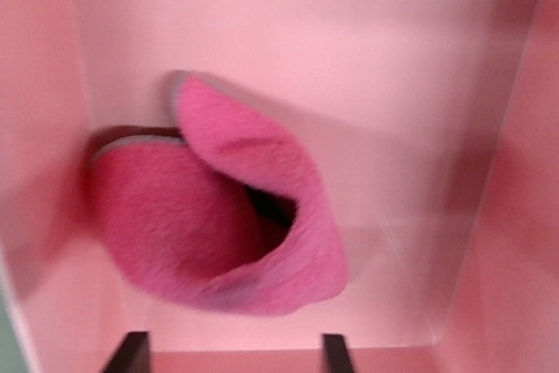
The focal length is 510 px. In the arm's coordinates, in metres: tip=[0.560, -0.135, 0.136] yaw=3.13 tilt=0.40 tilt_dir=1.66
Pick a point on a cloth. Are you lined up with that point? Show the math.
Cloth: at (224, 205)
Where the gripper would land: (238, 199)
Gap right in the picture ≈ -0.007 m
Gap up in the picture ≈ 0.000 m
Picture right, in the arm's axes = (cos(yaw), sin(yaw)) = (cos(3.13), sin(3.13)) = (-1.000, 0.012)
Picture up, in the arm's axes = (-sin(yaw), cos(yaw)) = (-0.012, -1.000)
Move = gap right × picture right + gap up × picture up = -0.007 × (-1.000, 0.012) + 0.000 × (-0.012, -1.000) = (0.007, 0.000) m
Goal = tip + move = (0.560, -0.135) + (0.007, 0.000) = (0.567, -0.135) m
Length of the move = √(0.007² + 0.000²) = 0.007 m
Lined up (within 0.02 m)? 0.007 < 0.02, so yes
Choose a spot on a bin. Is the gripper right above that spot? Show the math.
Bin: at (504, 122)
Where the gripper would land: (238, 199)
Gap right in the picture ≈ 0.145 m
Gap up in the picture ≈ 0.023 m
Picture right, in the arm's axes = (cos(yaw), sin(yaw)) = (cos(3.13), sin(3.13)) = (-1.000, 0.012)
Picture up, in the arm's axes = (-sin(yaw), cos(yaw)) = (-0.012, -1.000)
Move = gap right × picture right + gap up × picture up = 0.145 × (-1.000, 0.012) + 0.023 × (-0.012, -1.000) = (-0.145, -0.021) m
Goal = tip + move = (0.560, -0.135) + (-0.145, -0.021) = (0.415, -0.156) m
Length of the move = √((-0.145)² + (-0.021)²) = 0.147 m
Lined up (within 0.02 m)? 0.147 ≥ 0.02, so no
